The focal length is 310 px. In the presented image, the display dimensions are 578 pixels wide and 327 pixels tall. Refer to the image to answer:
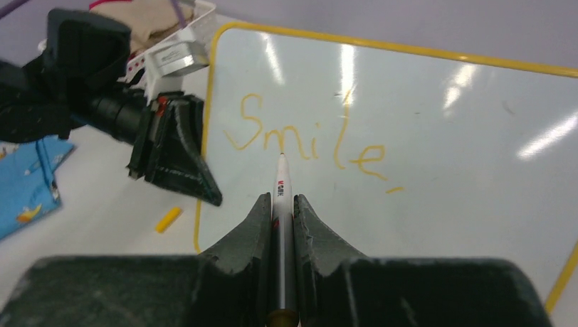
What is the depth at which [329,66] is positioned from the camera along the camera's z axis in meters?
0.281

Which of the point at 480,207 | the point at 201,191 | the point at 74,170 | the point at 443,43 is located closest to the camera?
the point at 480,207

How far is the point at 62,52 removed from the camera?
11.15 inches

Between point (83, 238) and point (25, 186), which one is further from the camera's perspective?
point (25, 186)

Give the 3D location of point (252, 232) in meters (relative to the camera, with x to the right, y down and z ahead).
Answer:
(-0.011, 0.021, 0.096)

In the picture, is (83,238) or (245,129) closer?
(245,129)

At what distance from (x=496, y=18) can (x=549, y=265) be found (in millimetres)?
453

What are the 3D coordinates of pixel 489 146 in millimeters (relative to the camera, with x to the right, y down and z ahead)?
(160, -13, 245)

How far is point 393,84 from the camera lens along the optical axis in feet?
0.866

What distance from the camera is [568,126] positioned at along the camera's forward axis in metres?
0.226

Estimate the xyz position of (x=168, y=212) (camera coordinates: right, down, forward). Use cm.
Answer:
(-17.4, 7.0, 44.0)

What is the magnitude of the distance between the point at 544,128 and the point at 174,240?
41.7 cm

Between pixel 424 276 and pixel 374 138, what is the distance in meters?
0.254

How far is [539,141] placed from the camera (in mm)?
233

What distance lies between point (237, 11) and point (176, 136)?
1.886 feet

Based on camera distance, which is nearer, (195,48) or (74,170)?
(195,48)

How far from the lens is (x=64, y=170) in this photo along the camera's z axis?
0.498 m

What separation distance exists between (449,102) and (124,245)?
42.4cm

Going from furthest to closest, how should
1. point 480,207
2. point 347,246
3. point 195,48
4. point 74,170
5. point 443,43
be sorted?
point 443,43 > point 74,170 > point 195,48 > point 480,207 > point 347,246

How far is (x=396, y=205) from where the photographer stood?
27.9 centimetres

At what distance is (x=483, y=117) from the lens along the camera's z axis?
244 mm

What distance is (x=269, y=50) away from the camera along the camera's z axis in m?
0.299

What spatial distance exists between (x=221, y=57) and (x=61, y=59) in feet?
0.484
